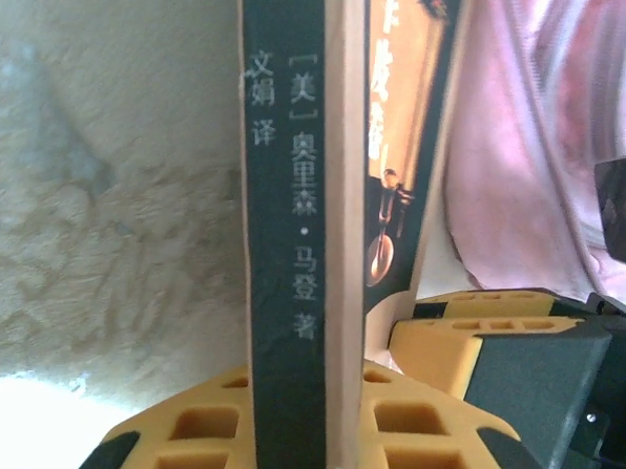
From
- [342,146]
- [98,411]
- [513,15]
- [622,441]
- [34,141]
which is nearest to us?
[342,146]

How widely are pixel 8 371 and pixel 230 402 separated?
0.058 meters

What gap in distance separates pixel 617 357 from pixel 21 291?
0.546 ft

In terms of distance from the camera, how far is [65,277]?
0.314ft

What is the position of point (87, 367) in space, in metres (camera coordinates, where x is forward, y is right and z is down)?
(0.104, -0.059, 0.035)

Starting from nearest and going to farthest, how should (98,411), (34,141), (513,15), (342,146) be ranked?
(342,146)
(34,141)
(98,411)
(513,15)

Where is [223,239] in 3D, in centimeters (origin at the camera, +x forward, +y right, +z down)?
(12.6, -2.8, 0.2)

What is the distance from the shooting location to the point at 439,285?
241 mm

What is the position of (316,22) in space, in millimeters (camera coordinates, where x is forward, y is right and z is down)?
(46, 0, -24)

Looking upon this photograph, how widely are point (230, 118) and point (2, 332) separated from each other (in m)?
0.078

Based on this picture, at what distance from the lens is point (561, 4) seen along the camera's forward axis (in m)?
0.164

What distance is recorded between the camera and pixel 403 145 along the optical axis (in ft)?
0.443

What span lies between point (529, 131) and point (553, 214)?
0.045 m

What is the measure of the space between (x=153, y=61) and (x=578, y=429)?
16.7 centimetres

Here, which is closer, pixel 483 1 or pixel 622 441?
pixel 622 441

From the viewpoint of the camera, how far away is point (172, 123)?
107 millimetres

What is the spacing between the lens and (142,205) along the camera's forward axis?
0.346 feet

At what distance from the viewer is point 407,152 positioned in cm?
13.8

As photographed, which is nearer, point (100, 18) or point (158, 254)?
point (100, 18)

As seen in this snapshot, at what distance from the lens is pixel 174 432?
65 mm

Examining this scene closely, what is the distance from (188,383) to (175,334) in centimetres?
1.9

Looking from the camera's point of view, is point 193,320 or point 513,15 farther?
point 513,15

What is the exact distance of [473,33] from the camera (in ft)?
0.577
